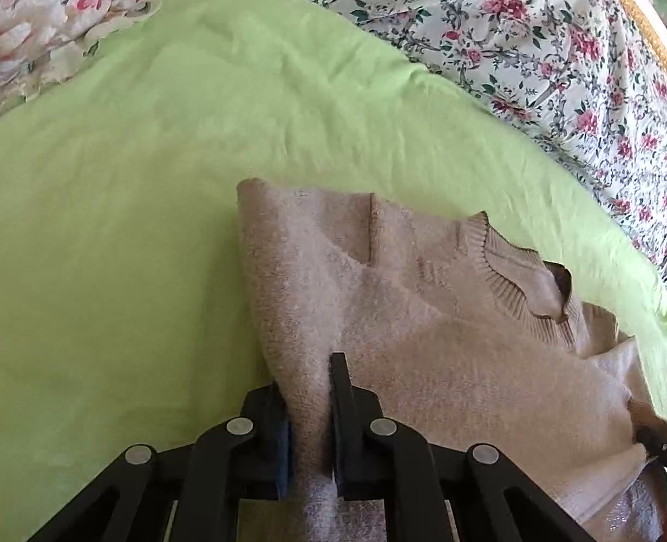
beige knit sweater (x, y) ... [425, 325]
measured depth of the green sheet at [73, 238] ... 12cm
